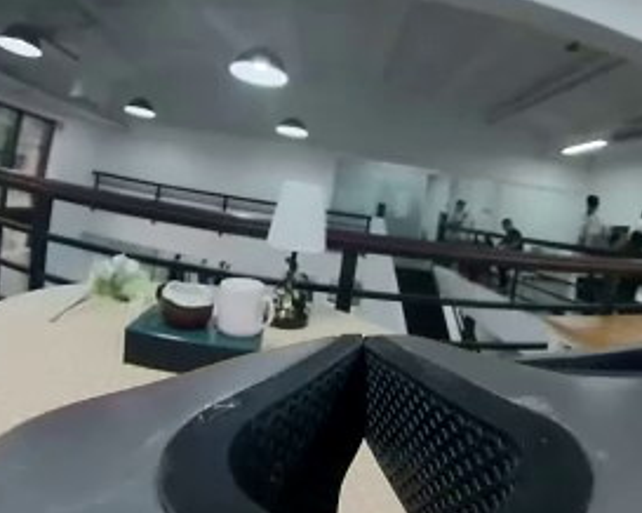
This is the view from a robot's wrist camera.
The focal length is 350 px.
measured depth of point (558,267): 1.37 m
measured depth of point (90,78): 3.96 m
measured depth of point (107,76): 4.12 m
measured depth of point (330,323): 1.04 m
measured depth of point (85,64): 3.85 m
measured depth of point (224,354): 0.62 m
